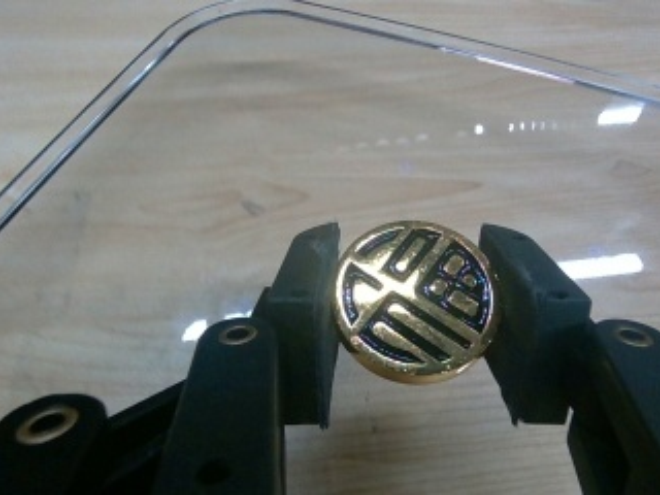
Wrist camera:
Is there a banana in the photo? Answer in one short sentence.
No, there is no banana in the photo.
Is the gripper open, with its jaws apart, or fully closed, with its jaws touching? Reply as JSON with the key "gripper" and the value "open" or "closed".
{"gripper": "open"}
What's the distance to the spot at (x=240, y=155) from the camera position? Use a full sentence.
The distance between the lens and the spot at (x=240, y=155) is 191 mm.
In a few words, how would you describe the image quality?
Slightly soft and grainy
Between pixel (x=333, y=116) and pixel (x=359, y=50), how much farther out is the latter? Use a full sentence.
Taking pixel (x=333, y=116) as the reference, pixel (x=359, y=50) is farther away by 37 mm.
